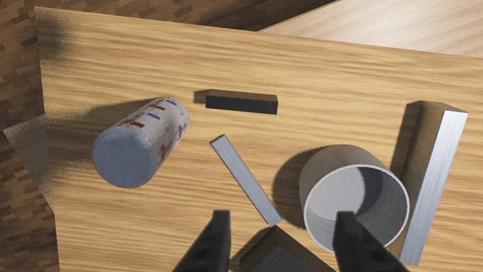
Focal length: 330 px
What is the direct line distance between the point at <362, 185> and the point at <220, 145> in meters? 0.18
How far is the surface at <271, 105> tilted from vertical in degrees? 89
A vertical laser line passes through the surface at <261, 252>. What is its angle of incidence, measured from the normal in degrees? 90
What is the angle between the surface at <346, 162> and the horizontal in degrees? 90
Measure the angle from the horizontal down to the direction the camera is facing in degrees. 72
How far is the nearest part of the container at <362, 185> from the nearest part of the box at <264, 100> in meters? 0.07
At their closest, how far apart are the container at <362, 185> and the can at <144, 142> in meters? 0.14
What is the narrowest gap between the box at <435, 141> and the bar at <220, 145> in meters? 0.14
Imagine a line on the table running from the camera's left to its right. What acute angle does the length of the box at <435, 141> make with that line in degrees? 84
